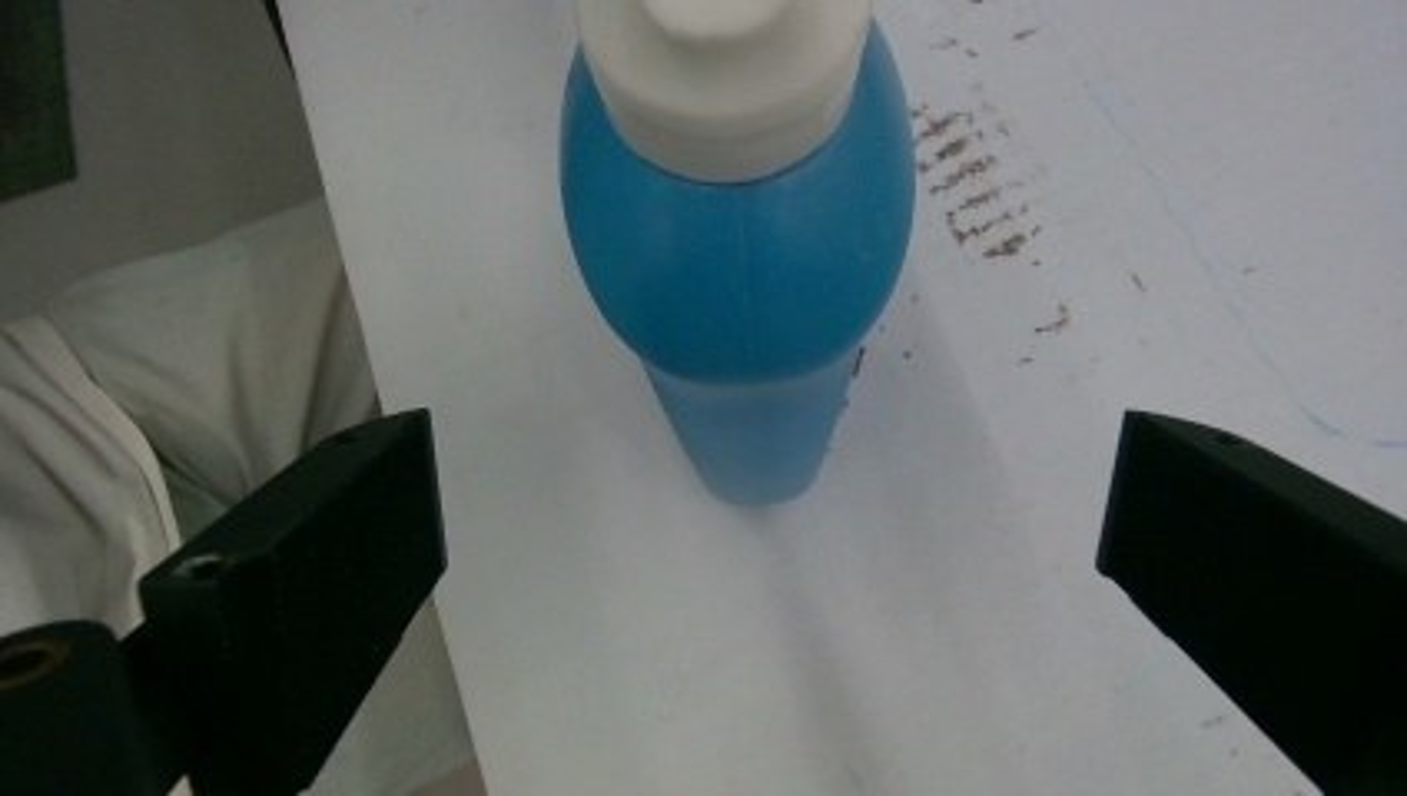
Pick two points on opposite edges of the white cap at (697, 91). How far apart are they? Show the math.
Physical size ≈ 2.8 cm
Edge pixels: (602, 91), (851, 91)
Size in the image = 851 - 602 = 249 px
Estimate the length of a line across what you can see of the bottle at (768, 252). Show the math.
Physical size ≈ 4.6 cm
Edge pixels: (575, 252), (904, 252)
Size in the image = 904 - 575 = 329 px
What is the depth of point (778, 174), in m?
0.087
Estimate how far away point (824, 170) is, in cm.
8.8
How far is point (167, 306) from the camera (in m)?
0.424
